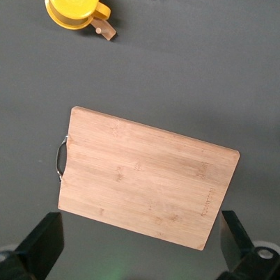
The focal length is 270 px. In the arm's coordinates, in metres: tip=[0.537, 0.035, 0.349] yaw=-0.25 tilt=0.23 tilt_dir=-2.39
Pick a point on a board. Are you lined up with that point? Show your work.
Board: at (143, 176)
Going straight down, the gripper lands at: (177, 107)
Offset right in the image ≈ -0.067 m
Offset up in the image ≈ -0.139 m
Image right, in the arm's axes = (cos(yaw), sin(yaw)) = (cos(-0.25), sin(-0.25)) = (0.969, -0.247)
Image up, in the arm's axes = (-sin(yaw), cos(yaw)) = (0.247, 0.969)
Move = offset right · image right + offset up · image up = -0.067 · (0.969, -0.247) + (-0.139) · (0.247, 0.969) = (-0.099, -0.118) m
Goal = tip + move = (0.537, 0.035) + (-0.099, -0.118) = (0.438, -0.083) m
Length of the move = √((-0.099)² + (-0.118)²) = 0.154 m
Lined up (within 0.02 m)? 0.154 ≥ 0.02, so no
